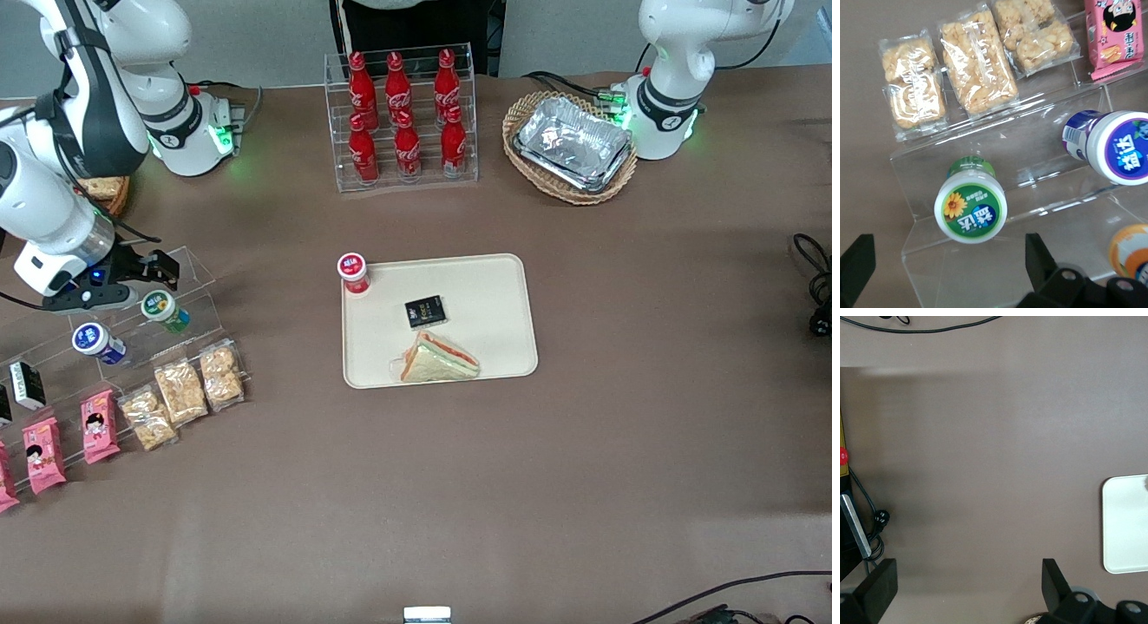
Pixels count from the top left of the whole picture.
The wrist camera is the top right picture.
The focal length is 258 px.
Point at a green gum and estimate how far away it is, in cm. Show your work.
Pixel: (970, 202)
Edge pixels: (942, 186), (1006, 218)
Size in the image = √((1006 − 942)² + (218 − 186)²) = 72 px
Physical size ≈ 5.4 cm
Distance from the camera = focal length × physical size ÷ size in the image = 258 × 5.4 ÷ 72 = 19.4 cm
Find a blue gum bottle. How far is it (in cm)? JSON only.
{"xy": [1118, 145], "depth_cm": 18.4}
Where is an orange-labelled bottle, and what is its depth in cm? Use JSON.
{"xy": [1145, 263], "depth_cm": 17.7}
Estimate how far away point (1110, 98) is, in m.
0.346
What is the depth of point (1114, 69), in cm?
28.7
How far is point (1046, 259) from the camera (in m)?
0.110
